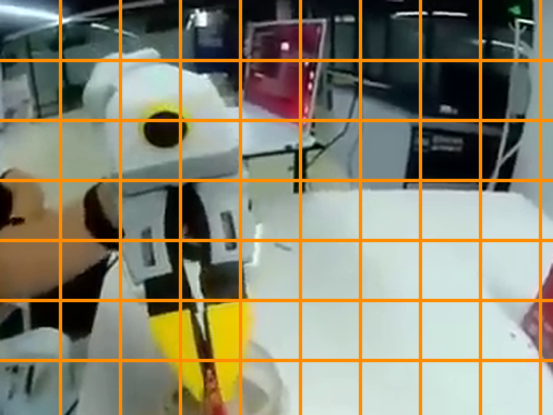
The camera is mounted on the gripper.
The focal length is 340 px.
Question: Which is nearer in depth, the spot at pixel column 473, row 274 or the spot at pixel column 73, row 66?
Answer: spot at pixel column 473, row 274

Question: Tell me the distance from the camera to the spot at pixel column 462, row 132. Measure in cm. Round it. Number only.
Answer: 210

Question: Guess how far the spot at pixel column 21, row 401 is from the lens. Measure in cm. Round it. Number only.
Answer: 32

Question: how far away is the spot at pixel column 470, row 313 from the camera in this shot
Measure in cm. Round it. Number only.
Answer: 43

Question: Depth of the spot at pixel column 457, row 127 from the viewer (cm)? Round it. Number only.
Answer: 207

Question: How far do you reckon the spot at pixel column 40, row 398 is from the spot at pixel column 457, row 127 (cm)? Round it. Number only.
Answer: 251

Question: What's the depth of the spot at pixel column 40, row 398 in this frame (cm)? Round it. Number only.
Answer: 34

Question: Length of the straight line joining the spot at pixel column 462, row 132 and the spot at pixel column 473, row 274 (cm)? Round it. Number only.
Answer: 198

